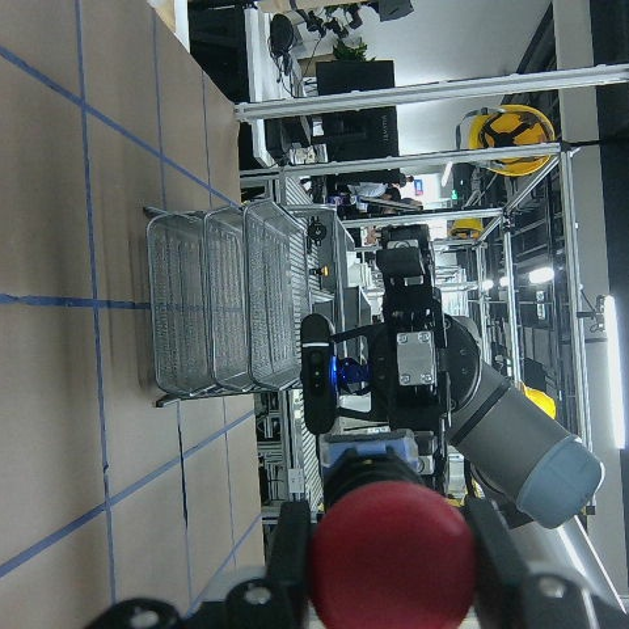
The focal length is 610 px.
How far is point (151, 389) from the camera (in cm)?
86.9
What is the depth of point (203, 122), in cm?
119.6
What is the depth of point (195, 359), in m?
0.930
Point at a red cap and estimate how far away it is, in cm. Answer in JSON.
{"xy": [389, 558], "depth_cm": 12.3}
